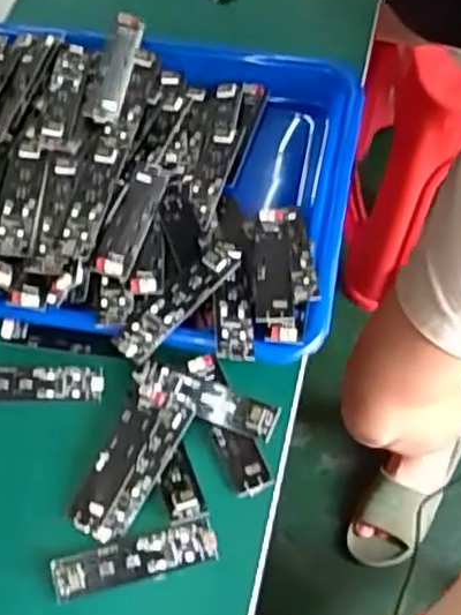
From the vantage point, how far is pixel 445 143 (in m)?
1.00

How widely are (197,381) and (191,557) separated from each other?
10.8 centimetres

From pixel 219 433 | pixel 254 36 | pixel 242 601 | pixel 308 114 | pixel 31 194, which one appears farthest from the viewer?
pixel 254 36

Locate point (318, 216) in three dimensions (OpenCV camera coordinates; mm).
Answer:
(59, -60, 507)

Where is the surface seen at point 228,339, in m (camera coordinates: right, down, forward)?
(-0.001, 0.020, 0.442)

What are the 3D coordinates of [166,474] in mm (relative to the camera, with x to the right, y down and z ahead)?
(-38, 99, 430)

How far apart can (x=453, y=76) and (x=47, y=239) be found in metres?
0.67

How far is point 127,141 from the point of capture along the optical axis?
1.739 ft

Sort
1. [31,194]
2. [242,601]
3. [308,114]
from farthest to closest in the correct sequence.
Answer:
[308,114]
[31,194]
[242,601]

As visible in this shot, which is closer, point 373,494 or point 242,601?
point 242,601

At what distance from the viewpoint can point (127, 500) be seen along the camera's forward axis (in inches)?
16.67

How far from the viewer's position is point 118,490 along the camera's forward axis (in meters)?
0.43

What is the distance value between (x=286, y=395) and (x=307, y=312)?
5.3 centimetres

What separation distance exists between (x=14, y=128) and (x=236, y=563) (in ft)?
1.07

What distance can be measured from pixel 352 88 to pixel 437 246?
18.3 centimetres

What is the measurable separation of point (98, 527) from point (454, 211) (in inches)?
16.51

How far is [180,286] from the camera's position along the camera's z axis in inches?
18.22

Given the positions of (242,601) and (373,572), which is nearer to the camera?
(242,601)

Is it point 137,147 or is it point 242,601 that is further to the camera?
point 137,147

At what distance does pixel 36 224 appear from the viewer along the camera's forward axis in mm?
475

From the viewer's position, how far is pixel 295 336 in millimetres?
443

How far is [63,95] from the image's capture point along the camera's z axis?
20.95 inches

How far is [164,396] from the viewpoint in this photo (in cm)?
44.7
